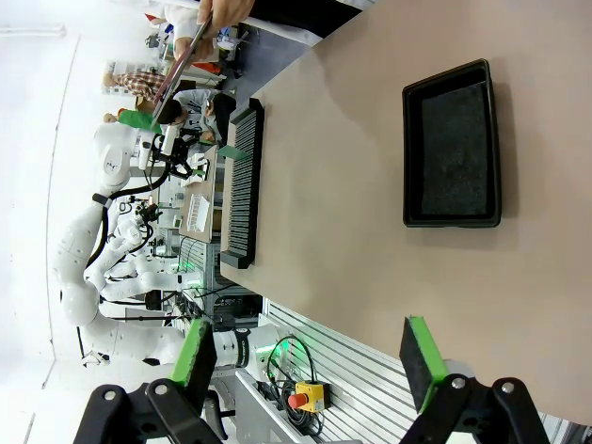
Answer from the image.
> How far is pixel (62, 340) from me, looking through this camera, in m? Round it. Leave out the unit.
4.16
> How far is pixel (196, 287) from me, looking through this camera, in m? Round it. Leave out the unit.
2.05
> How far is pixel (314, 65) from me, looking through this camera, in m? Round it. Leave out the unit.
0.69
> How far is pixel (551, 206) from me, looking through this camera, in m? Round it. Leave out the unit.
0.27
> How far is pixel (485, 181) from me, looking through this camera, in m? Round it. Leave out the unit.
0.33
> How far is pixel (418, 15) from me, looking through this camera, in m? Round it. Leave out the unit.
0.43
